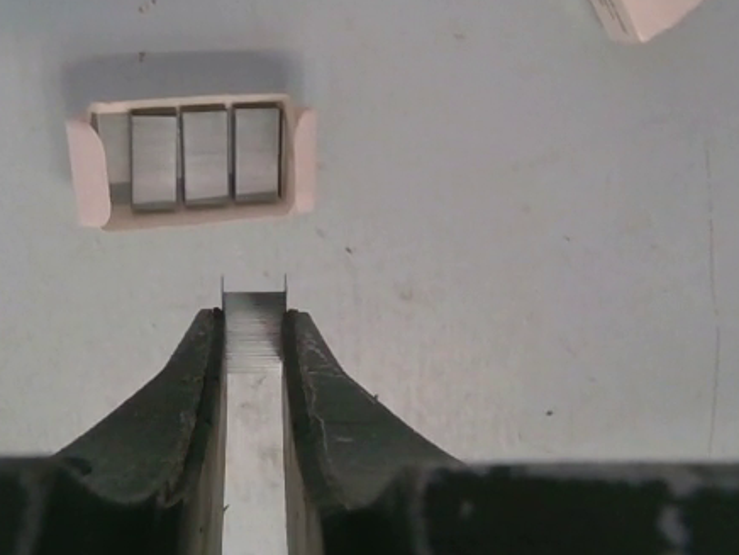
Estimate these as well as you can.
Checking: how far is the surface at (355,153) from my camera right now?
217 mm.
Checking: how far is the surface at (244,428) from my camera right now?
242 mm.
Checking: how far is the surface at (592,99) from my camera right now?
235 mm.
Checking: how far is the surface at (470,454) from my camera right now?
275 mm.
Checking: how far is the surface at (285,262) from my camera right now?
223 mm.
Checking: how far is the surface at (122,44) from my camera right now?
184 mm.
